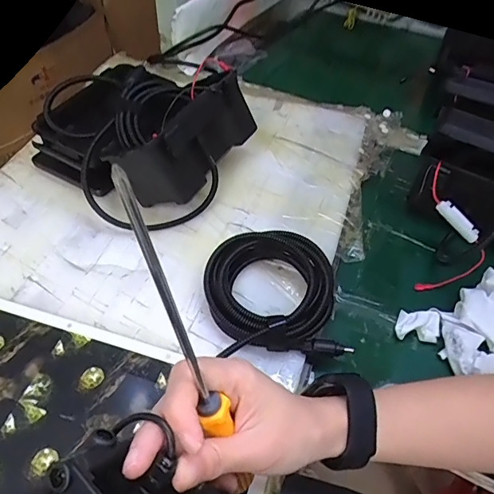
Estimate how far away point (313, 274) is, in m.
0.423
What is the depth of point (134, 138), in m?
0.494
